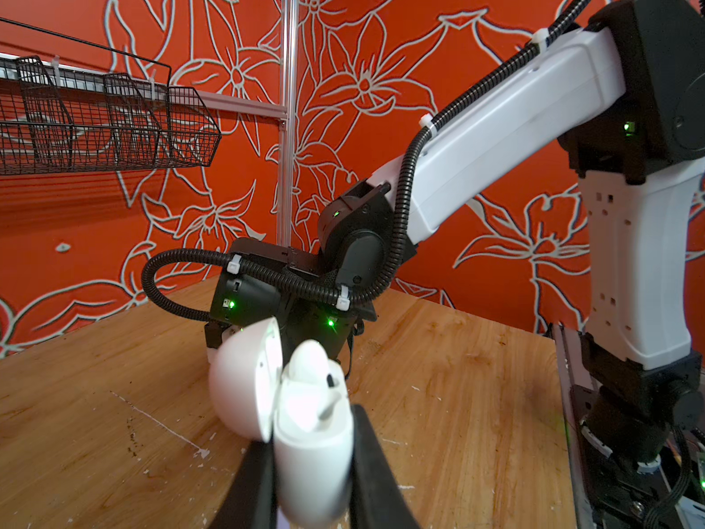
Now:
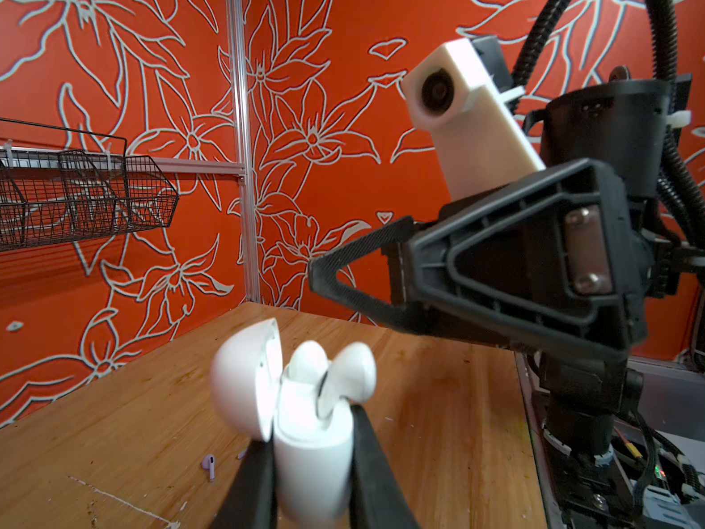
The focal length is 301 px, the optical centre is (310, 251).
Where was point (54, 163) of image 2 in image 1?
[99, 87]
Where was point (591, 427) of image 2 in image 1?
[640, 434]
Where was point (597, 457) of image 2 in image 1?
[641, 464]
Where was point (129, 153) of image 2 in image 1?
[173, 83]
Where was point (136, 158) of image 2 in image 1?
[179, 89]
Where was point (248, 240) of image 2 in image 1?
[284, 190]
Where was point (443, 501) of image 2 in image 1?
[467, 477]
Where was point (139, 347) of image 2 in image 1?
[174, 282]
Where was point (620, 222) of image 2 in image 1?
moved
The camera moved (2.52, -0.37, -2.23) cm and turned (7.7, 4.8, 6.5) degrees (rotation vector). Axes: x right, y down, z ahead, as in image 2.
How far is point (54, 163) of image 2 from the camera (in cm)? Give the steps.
Match in image 1: (99, 87)
Lens distortion: small, but non-square pixels can throw off triangulation
Depth by eye ≈ 50.6 cm
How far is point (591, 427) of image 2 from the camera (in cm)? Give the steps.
Match in image 1: (640, 434)
Lens distortion: small, but non-square pixels can throw off triangulation
Depth by eye ≈ 36.0 cm
